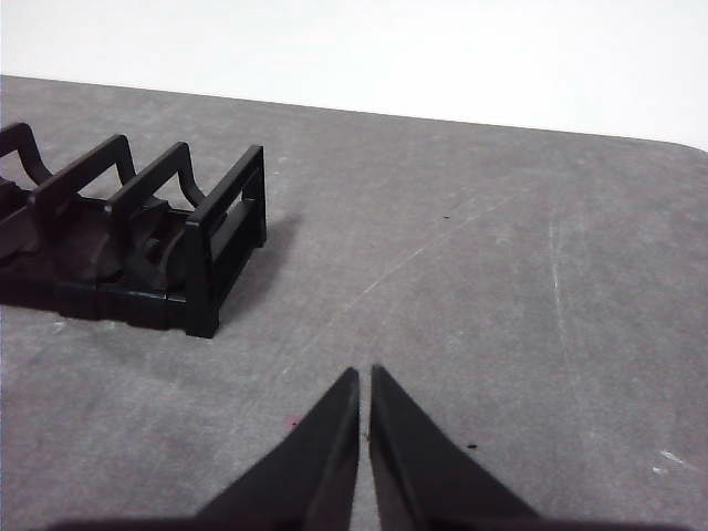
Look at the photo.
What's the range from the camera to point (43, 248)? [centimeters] approx. 28.4 cm
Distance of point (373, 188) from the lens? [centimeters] approx. 48.8 cm
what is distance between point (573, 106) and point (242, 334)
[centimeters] approx. 56.4 cm
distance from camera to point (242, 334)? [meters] approx. 0.302 m
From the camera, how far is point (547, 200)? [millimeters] approx. 496 mm
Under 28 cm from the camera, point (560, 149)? nope
